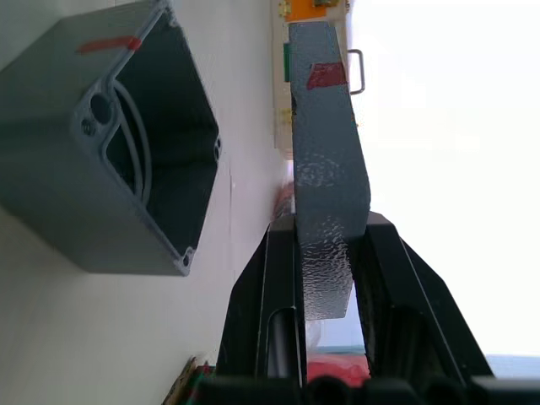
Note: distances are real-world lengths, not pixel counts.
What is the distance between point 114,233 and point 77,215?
0.012m

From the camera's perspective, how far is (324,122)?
0.082 meters

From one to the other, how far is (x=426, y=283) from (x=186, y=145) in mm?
119

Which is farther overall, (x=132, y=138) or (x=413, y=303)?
(x=132, y=138)

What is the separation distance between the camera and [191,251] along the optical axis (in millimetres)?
119

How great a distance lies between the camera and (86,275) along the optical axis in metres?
0.131

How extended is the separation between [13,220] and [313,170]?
9.2cm

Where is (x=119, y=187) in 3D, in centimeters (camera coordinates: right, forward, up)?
(-4.0, 8.5, 0.4)

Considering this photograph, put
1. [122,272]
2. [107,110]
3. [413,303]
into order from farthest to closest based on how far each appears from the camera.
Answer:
[122,272] > [107,110] > [413,303]

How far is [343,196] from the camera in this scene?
0.069 meters

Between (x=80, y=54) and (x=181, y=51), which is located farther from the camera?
(x=181, y=51)

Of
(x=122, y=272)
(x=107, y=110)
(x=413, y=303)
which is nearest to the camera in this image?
(x=413, y=303)

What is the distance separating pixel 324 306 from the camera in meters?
0.106

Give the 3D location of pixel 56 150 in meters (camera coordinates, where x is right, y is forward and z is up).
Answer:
(-0.050, 0.077, 0.012)

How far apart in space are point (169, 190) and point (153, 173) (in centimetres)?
1.5

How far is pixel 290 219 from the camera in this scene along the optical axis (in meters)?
0.093

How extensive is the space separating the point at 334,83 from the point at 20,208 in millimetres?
97

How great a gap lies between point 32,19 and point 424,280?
0.453 ft

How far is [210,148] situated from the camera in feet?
0.490

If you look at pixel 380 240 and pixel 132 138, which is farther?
pixel 132 138

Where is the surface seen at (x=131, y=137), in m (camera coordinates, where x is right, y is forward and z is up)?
(-0.060, 0.141, 0.027)

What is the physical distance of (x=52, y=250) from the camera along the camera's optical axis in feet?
0.373

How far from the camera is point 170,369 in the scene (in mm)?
204
